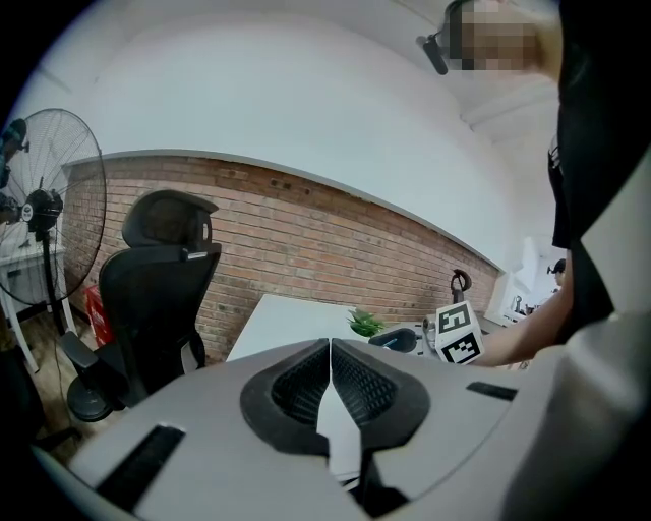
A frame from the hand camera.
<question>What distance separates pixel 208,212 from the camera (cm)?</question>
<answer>The distance from the camera to pixel 208,212 is 40.2cm.</answer>
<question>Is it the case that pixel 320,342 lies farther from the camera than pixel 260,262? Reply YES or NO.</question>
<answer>NO.</answer>
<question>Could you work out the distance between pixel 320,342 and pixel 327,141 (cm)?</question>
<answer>Pixel 327,141 lies at a distance from pixel 320,342 of about 89.6cm.</answer>
